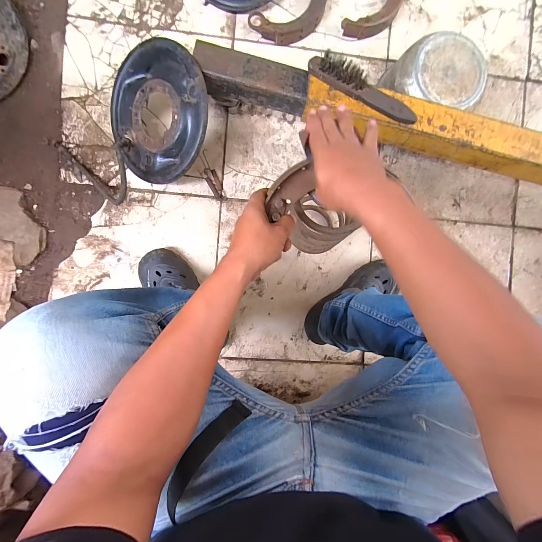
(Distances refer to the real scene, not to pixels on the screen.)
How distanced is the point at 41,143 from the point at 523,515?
96.7cm

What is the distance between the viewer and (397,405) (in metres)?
0.32

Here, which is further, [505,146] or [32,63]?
[32,63]

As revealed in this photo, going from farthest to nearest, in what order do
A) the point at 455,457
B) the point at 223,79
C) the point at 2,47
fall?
the point at 2,47
the point at 223,79
the point at 455,457

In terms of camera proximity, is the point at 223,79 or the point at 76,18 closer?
the point at 223,79

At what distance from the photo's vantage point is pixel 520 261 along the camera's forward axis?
73.9 cm

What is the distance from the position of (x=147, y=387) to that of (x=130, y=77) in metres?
0.66

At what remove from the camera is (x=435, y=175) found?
719mm

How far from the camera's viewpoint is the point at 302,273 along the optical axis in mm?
701

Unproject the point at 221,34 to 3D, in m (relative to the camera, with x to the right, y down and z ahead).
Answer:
(-0.123, -0.588, 0.668)

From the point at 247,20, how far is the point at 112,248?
0.65m

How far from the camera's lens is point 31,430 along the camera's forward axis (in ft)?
0.70

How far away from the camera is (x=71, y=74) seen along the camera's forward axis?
2.122 ft

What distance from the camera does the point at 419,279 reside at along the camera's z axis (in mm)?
246

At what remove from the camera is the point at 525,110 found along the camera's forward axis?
72.4cm

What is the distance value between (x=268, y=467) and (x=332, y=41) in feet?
2.97

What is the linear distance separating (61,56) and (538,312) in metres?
1.39

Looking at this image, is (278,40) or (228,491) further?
(278,40)

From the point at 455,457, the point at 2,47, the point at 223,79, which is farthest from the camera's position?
the point at 2,47

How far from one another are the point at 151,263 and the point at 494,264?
90.0 cm

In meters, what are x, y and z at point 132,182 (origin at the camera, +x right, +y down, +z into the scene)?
(-0.341, -0.220, 0.667)

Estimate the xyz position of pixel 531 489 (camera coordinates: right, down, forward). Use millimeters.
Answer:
(161, 134, 166)

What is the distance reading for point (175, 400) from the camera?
221 millimetres
